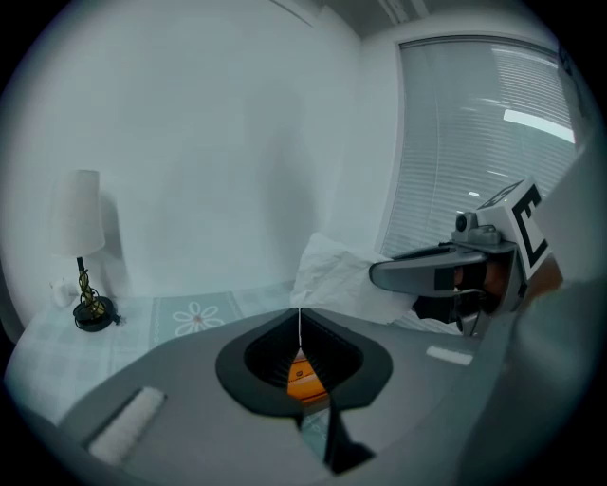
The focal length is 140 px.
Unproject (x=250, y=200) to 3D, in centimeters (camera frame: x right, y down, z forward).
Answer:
(-18.3, -14.6, 47.7)

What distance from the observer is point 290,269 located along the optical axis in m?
0.691

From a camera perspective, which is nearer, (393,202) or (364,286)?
(364,286)

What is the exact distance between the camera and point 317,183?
2.109ft

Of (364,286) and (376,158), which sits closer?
(364,286)

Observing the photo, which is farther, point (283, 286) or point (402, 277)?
point (283, 286)

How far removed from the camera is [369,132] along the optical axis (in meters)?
0.562

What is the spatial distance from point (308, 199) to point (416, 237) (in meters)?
0.483

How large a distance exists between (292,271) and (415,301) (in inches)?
24.28

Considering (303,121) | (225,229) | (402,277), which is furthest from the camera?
(303,121)

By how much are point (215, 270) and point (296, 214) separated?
0.394 metres

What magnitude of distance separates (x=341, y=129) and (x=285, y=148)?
0.392 meters

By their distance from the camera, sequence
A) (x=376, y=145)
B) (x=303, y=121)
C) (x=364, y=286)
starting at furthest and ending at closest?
(x=376, y=145) → (x=303, y=121) → (x=364, y=286)

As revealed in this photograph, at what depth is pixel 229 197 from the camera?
0.429 meters

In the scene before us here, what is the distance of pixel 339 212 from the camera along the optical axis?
2.302 feet

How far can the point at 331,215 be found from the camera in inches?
29.26

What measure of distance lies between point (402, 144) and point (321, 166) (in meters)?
0.384

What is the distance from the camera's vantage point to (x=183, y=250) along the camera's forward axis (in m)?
0.375

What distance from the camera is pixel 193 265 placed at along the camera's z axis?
40.7 centimetres

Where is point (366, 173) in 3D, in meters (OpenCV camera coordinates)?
(0.294, -0.320, 0.593)

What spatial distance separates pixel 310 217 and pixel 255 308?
0.460 metres

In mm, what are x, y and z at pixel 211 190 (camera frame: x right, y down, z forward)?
(-281, -161, 385)

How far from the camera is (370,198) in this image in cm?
58.9
